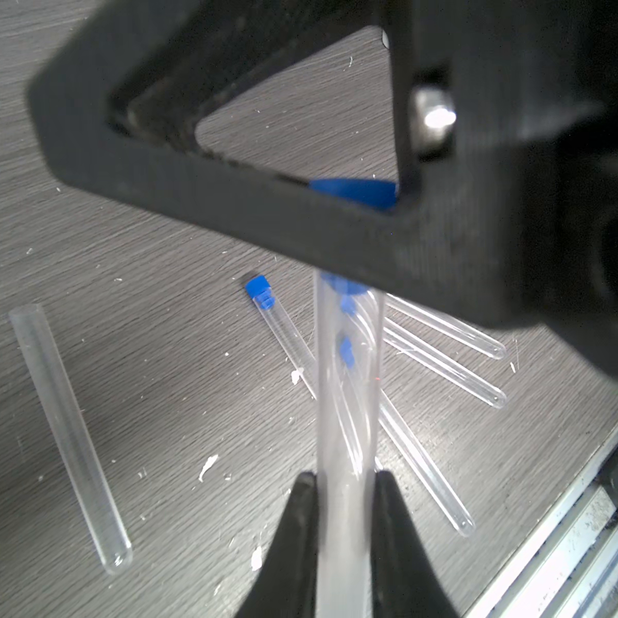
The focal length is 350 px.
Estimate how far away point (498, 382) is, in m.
0.285
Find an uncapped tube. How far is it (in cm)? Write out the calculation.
Location: (71, 433)
Endpoints: (23, 306), (120, 567)
Size in the image = sqrt((120 - 23)**2 + (567 - 306)**2) = 278 px
Actual size ~ 15.0 cm
Distance = focal length * actual size / size in the image = 350 * 15.0 / 278 = 18.9 cm
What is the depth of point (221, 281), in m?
0.243
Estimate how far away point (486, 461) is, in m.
0.266
